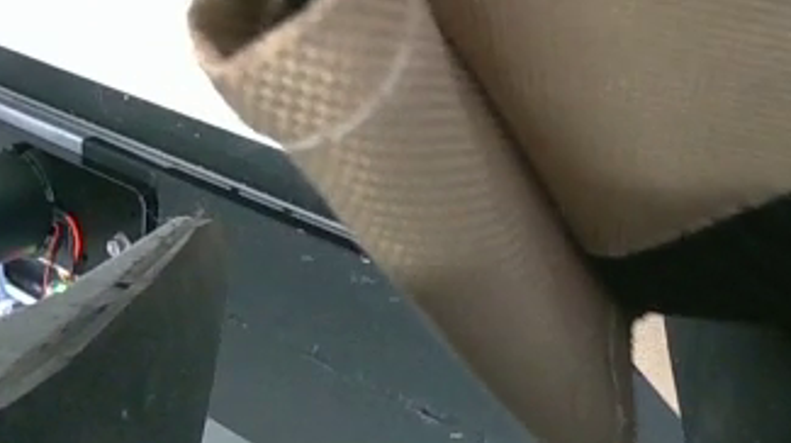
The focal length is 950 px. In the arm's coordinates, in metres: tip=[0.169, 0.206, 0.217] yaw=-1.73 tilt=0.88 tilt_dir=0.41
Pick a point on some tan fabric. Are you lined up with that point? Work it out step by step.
Tan fabric: pixel (354, 79)
Where the gripper would land if lowered vertically: (775, 86)
Error right in the image ~ 0.047 m, after correcting for the viewing angle (in raw pixels, the point is left of the landing spot)
Error up in the image ~ 0.037 m
Image right, in the arm's axes = (cos(yaw), sin(yaw)) = (cos(-1.73), sin(-1.73)) = (-0.159, -0.987)
Image up, in the arm's axes = (-sin(yaw), cos(yaw)) = (0.987, -0.159)
Move = error right * image right + error up * image up = 0.047 * (-0.159, -0.987) + 0.037 * (0.987, -0.159) = (0.029, -0.052) m
Target = tip + move = (0.169, 0.206) + (0.029, -0.052) = (0.198, 0.154) m
Length of the move = sqrt(0.029**2 + (-0.052)**2) = 0.060 m
Lined up (within 0.02 m)? 0.060 >= 0.02, so no
